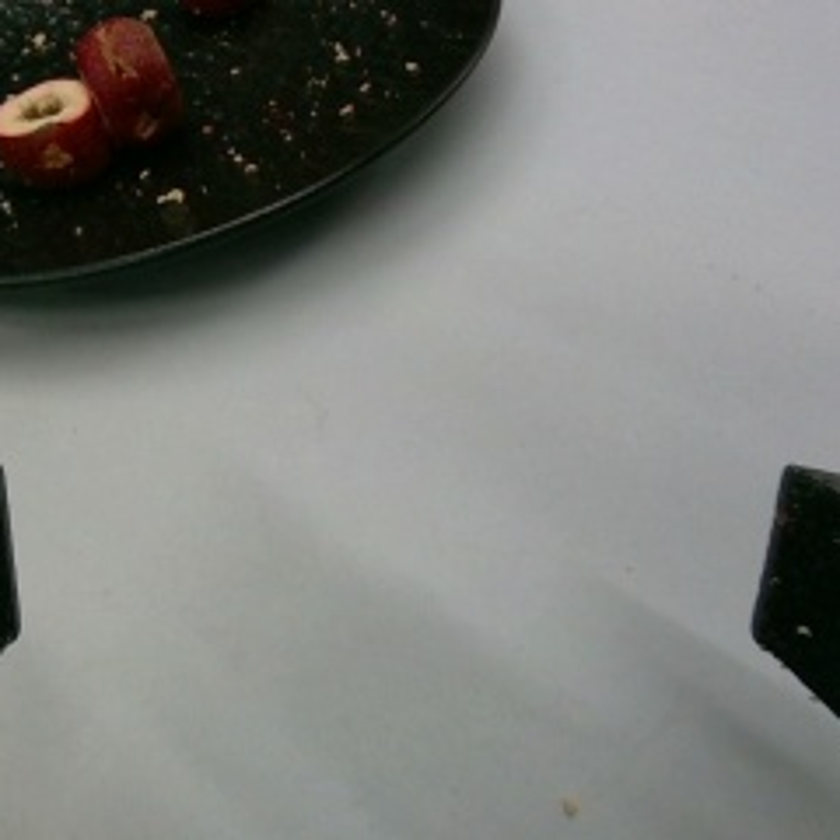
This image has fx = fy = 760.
Side to side, the width of the paired fruit is about 3cm.
